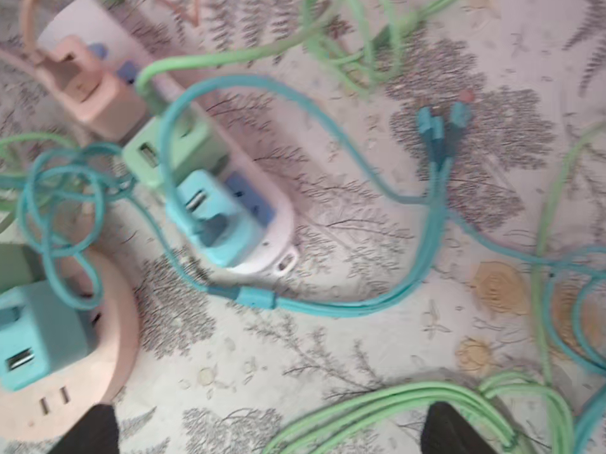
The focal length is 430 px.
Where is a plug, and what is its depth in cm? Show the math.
Pixel: (42, 338)
Opposite edges: (13, 288), (54, 371)
Size in pixels = √((54 − 13)² + (371 − 288)²) = 93 px
True size ≈ 4.0 cm
Depth = focal length × true size ÷ size in pixels = 430 × 4.0 ÷ 93 = 18.5 cm
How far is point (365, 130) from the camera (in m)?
0.265
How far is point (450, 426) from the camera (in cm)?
8.3
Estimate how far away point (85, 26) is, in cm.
25.7
